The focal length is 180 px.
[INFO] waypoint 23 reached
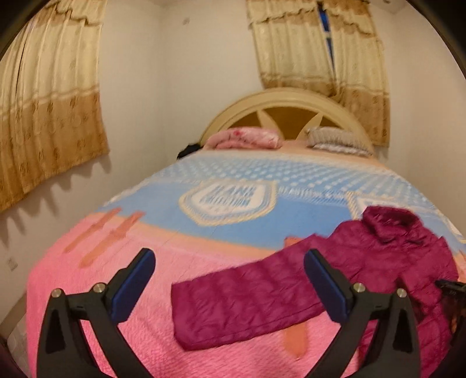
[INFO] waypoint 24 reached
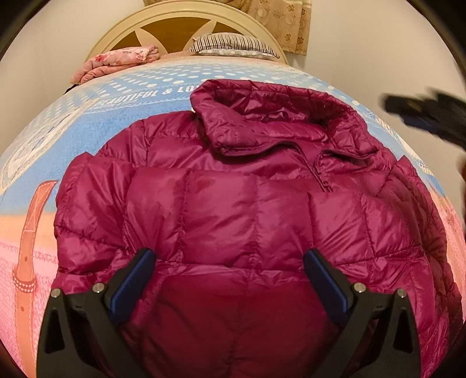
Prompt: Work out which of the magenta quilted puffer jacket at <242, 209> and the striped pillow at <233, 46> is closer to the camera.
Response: The magenta quilted puffer jacket

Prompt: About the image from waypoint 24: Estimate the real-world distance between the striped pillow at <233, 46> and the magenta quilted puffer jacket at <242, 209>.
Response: Roughly 4.2 ft

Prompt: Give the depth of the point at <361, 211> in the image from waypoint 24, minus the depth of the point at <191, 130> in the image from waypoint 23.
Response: -5.7 ft

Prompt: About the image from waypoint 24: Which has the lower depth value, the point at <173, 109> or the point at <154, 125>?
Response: The point at <154, 125>

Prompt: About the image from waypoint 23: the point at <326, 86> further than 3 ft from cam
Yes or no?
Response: Yes

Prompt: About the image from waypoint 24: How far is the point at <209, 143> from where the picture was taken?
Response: Roughly 0.5 ft

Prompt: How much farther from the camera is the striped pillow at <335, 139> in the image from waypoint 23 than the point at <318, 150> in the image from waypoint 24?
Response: 3.4 ft

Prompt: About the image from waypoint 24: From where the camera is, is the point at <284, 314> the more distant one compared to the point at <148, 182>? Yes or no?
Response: No

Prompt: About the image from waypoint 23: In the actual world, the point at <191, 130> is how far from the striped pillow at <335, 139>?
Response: Roughly 4.9 ft

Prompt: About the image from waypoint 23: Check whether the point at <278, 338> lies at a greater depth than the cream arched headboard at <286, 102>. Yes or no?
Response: No

